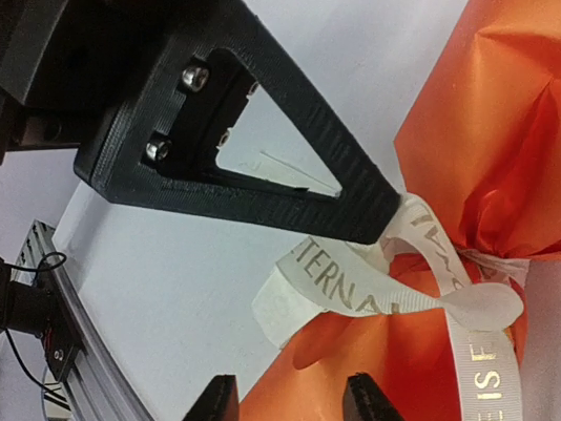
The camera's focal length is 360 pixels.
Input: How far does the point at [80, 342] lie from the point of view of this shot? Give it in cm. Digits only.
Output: 35.2
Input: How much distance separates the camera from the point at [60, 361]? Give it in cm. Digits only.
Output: 34.7
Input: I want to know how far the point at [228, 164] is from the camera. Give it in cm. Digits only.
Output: 33.7
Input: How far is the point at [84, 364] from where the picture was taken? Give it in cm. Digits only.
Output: 33.5
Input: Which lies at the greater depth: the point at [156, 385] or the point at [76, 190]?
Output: point at [76, 190]
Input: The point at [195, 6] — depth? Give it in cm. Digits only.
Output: 7.8
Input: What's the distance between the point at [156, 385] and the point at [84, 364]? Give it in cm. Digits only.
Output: 11.9
